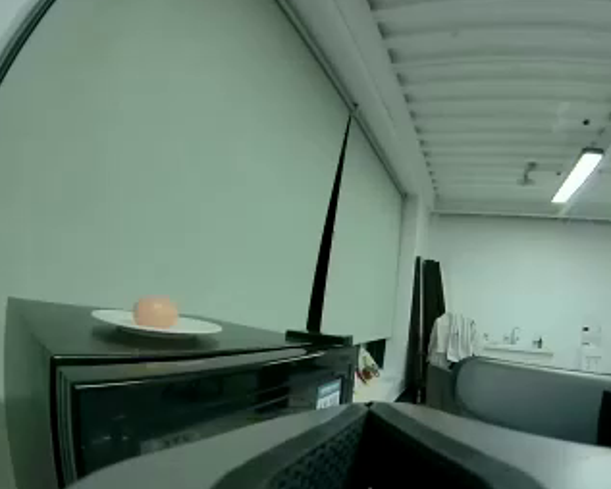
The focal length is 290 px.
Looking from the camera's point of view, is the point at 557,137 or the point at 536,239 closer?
the point at 557,137

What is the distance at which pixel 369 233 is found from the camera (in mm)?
2541

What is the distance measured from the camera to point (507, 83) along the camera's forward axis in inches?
69.83

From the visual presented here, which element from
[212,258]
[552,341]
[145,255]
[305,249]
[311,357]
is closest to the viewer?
[311,357]

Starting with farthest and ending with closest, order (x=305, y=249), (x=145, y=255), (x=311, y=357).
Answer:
(x=305, y=249), (x=145, y=255), (x=311, y=357)

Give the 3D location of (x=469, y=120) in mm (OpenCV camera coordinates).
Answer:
(1487, -1208, 2345)

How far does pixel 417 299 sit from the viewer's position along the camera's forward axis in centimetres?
332.2

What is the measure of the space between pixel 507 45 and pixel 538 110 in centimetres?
81.8

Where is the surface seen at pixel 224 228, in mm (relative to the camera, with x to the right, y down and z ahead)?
(-331, -68, 1204)

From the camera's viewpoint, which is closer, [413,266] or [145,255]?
[145,255]

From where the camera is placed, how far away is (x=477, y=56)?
165.8 cm

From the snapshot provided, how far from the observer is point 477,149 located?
2.75m

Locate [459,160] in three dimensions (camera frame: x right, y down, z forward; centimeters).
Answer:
(177.6, -102.6, 305.1)

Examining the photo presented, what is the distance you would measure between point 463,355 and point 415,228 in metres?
1.63

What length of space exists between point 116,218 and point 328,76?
1.58 metres

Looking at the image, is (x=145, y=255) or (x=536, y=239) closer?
(x=145, y=255)

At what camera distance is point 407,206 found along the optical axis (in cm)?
351.8

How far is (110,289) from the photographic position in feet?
2.64

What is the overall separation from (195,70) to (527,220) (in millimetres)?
4474

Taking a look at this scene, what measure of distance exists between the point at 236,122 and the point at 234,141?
3.28 inches

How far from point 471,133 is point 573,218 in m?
2.50

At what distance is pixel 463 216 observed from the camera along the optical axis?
4004 mm

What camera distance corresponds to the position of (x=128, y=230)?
85.0 cm
